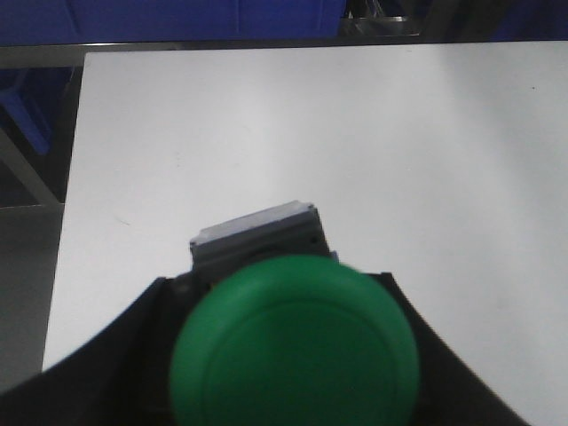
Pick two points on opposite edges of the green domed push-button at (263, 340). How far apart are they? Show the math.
True size ≈ 4.4 cm
Edge pixels: (177, 340), (415, 340)
Size in the image = 415 - 177 = 238 px
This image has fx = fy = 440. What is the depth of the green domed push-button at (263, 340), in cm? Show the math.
Distance = focal length × true size / size in the image = 440 × 4.4 / 238 = 8.1 cm
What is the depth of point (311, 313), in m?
0.08
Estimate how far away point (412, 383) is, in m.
0.08
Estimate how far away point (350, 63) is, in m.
0.49
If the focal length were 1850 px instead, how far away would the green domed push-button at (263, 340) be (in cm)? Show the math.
Distance = focal length × true size / size in the image = 1850 × 4.4 / 238 = 34.2 cm
